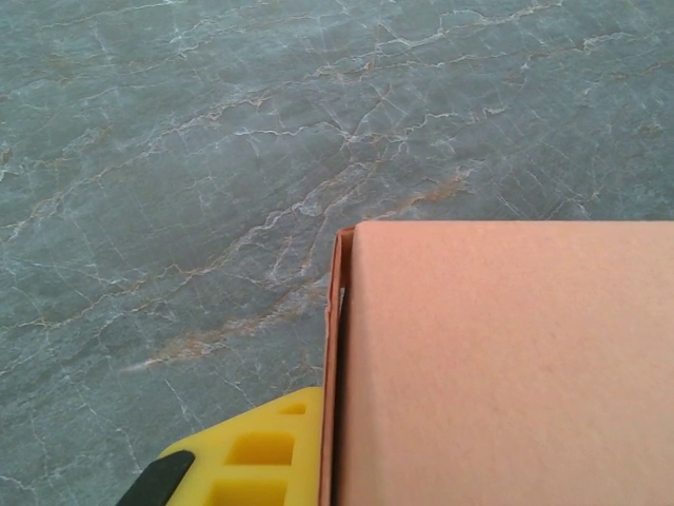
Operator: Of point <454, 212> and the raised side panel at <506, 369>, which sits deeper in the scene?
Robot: Point <454, 212>
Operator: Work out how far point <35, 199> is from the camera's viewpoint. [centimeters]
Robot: Roughly 18.7 centimeters
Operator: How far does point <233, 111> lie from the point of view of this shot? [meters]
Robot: Roughly 0.216 meters
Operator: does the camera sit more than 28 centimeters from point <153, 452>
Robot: Nope
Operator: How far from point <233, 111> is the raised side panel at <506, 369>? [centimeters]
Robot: Roughly 20.2 centimeters
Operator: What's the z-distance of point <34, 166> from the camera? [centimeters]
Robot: Roughly 19.3 centimeters
